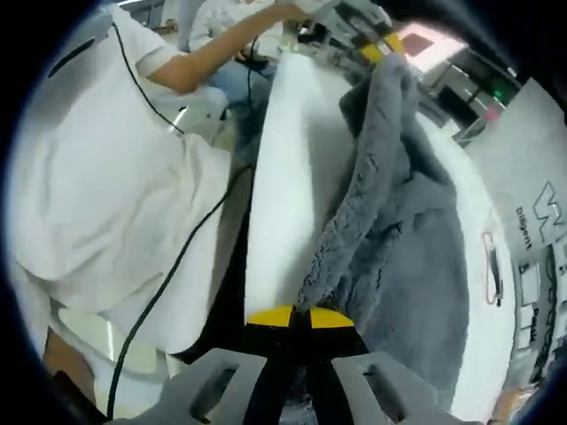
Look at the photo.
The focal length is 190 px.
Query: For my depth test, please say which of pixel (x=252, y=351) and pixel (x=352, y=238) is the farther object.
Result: Pixel (x=352, y=238)
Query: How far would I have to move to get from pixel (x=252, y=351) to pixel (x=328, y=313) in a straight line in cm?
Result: 5.0 cm
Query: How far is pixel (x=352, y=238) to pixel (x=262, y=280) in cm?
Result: 7.2 cm
